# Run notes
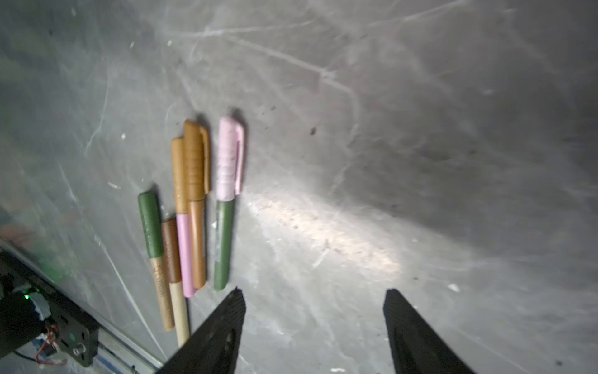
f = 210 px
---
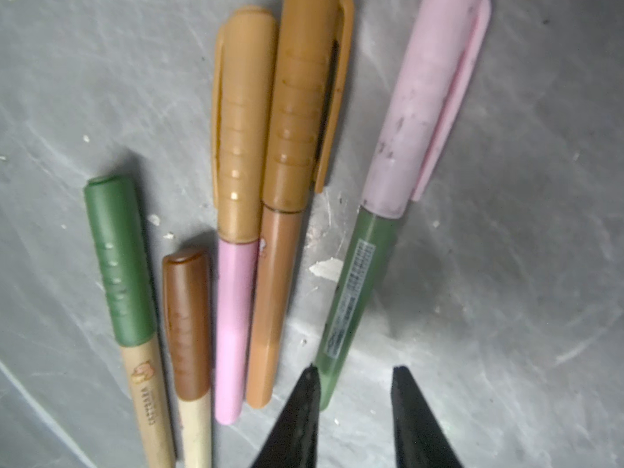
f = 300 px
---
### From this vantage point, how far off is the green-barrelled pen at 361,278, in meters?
Measured from the camera, the green-barrelled pen at 361,278 is 0.088 m away.

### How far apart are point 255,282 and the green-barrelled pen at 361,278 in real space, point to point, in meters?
Straight-line distance, point 255,282 to the green-barrelled pen at 361,278: 0.036 m.

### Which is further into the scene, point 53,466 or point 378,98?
Ranking point 53,466 and point 378,98 by depth, the farther comes out as point 53,466.

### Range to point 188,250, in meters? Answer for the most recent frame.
The picture puts point 188,250 at a depth of 0.104 m.

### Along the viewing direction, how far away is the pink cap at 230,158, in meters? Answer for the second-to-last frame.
Looking through the camera, the pink cap at 230,158 is about 0.149 m away.

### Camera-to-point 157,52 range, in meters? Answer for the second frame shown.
From where the picture was taken, point 157,52 is about 0.088 m away.

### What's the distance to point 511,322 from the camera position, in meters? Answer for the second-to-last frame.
The distance from the camera to point 511,322 comes out to 0.127 m.

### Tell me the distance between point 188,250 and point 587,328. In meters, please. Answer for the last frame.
distance from point 188,250 to point 587,328 is roughly 0.135 m

